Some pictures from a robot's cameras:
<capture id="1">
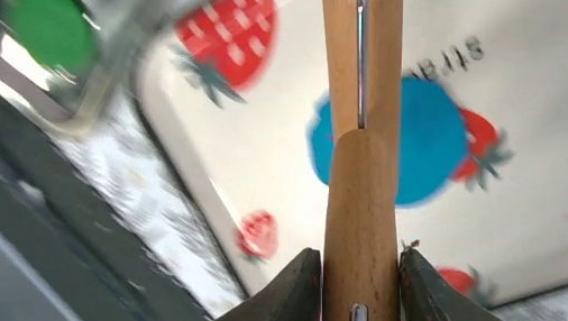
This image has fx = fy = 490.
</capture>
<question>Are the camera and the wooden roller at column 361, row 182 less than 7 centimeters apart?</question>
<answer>Nope</answer>
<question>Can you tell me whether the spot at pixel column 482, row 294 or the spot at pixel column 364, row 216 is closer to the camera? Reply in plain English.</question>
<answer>The spot at pixel column 364, row 216, by the look of it.</answer>
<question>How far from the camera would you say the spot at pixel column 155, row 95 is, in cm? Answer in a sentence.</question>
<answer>I'd say 37.8 centimeters.</answer>
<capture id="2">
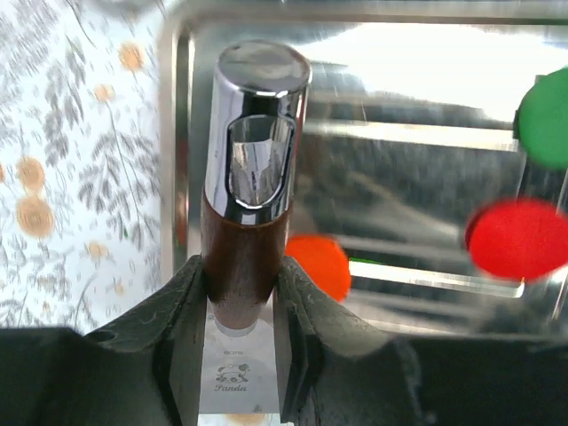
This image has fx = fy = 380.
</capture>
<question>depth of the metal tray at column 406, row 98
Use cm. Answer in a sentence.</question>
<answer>It's 27.4 centimeters away.</answer>
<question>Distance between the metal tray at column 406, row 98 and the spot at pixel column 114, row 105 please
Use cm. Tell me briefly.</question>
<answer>Around 22.4 centimeters, point to point.</answer>
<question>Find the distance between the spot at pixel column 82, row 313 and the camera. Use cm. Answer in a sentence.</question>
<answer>It's 35.6 centimeters away.</answer>
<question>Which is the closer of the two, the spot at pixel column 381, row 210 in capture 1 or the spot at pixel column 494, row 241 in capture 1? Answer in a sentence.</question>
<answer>That's the spot at pixel column 381, row 210 in capture 1.</answer>
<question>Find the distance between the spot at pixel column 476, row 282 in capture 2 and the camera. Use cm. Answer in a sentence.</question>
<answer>It's roughly 30.1 centimeters from the lens.</answer>
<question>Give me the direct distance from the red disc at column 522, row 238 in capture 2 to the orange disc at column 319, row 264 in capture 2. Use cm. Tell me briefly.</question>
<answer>Just about 14.2 centimeters.</answer>
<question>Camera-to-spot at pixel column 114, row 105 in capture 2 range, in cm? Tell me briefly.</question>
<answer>30.0 centimeters, roughly.</answer>
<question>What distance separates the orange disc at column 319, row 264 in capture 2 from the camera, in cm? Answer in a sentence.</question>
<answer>That's 30.6 centimeters.</answer>
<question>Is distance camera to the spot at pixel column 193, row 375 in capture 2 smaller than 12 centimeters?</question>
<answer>Yep</answer>
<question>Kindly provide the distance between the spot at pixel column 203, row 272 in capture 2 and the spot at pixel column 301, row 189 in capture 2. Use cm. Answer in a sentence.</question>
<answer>They're about 18.7 centimeters apart.</answer>
